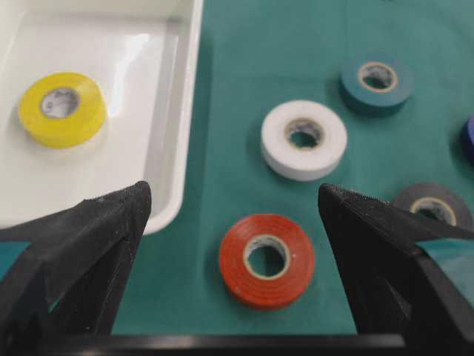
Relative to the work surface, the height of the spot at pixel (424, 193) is 0.7 in.
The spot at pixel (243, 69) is 0.0 in above the work surface.
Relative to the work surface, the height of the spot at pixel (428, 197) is 0.7 in.
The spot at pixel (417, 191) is 0.7 in above the work surface.
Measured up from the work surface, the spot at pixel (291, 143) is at 0.7 in.
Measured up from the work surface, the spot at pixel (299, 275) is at 0.8 in.
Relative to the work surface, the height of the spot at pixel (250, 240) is 0.7 in.
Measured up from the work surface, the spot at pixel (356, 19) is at 0.0 in.
